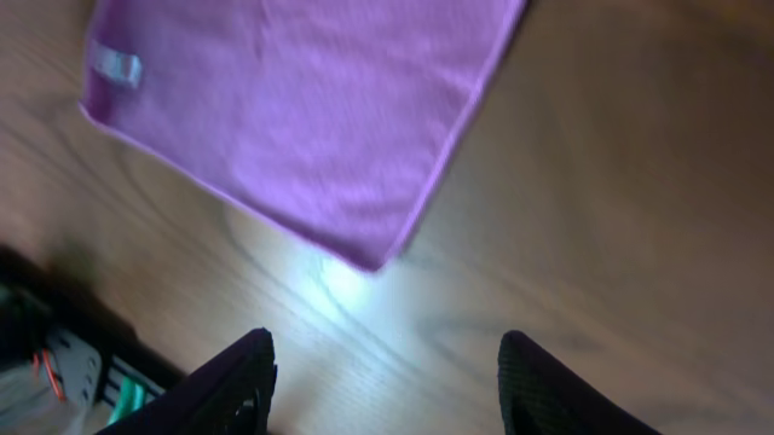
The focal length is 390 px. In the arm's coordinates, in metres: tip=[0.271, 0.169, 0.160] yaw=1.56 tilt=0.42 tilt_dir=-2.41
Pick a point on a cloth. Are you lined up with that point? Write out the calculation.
Cloth: at (302, 98)
Where the gripper would land: (460, 237)
Gap right in the image ~ -0.110 m
Gap up in the image ~ 0.093 m
Image right, in the arm's axes = (cos(yaw), sin(yaw)) = (cos(1.56), sin(1.56)) = (0.011, 1.000)
Image up, in the arm's axes = (-sin(yaw), cos(yaw)) = (-1.000, 0.011)
Move = gap right * image right + gap up * image up = -0.110 * (0.011, 1.000) + 0.093 * (-1.000, 0.011) = (-0.094, -0.109) m
New position = tip + move = (0.271, 0.169) + (-0.094, -0.109) = (0.177, 0.060) m
Distance to move = sqrt((-0.094)**2 + (-0.109)**2) = 0.144 m
Lined up (within 0.02 m)? 0.144 >= 0.02, so no
